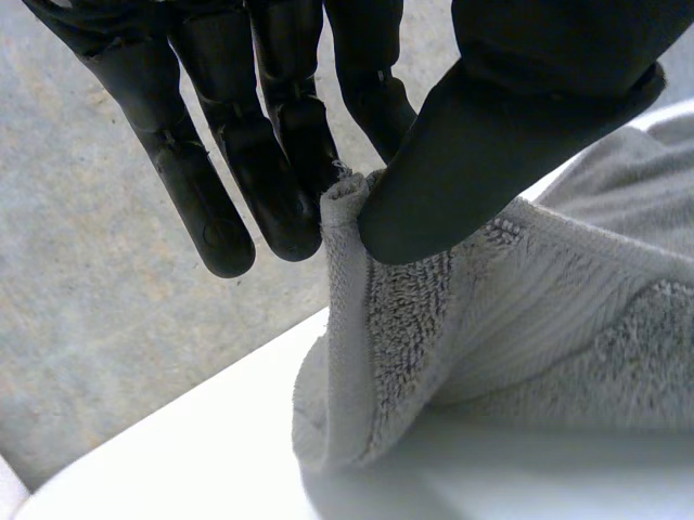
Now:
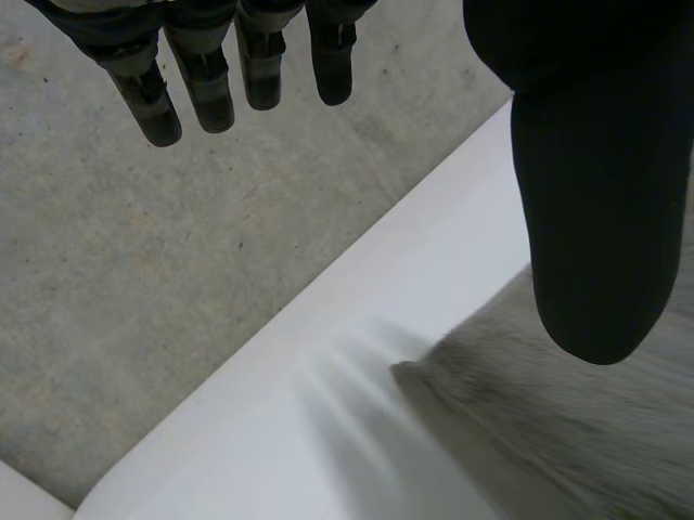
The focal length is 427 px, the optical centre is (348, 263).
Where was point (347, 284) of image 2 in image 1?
[322, 333]
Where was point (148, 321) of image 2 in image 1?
[143, 332]
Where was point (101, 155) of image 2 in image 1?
[140, 186]
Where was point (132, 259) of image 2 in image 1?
[144, 276]
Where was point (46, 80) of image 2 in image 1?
[113, 121]
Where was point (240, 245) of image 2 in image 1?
[238, 282]
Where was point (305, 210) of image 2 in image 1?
[300, 263]
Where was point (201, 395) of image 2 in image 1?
[172, 408]
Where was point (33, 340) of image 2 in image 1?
[41, 329]
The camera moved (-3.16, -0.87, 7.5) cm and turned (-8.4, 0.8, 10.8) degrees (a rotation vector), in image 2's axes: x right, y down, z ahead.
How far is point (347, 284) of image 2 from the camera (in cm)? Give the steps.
In image 1: (322, 333)
Lens distortion: small
Corrected for the turn = (322, 333) rotated by (8.4, -0.8, -10.8) degrees = (324, 274)
Disparity in x = 324 - 347 = -23 px
Pixels from centre = 324 - 348 = -24 px
Depth = (focal length * move right - pixels from centre * move ahead) / disparity = (427 * (-3.16) - (-24) * 7.5) / (-23) = (-1349.32 - (-180)) / (-23) = -1169.32 / (-23) = 50.8 cm
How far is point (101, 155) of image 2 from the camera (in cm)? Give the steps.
In image 1: (140, 186)
Lens distortion: small
Corrected for the turn = (140, 186) rotated by (8.4, -0.8, -10.8) degrees = (109, 162)
Disparity in x = 109 - 101 = 8 px, too small to triangulate
Depth by eye ~ 48.6 cm
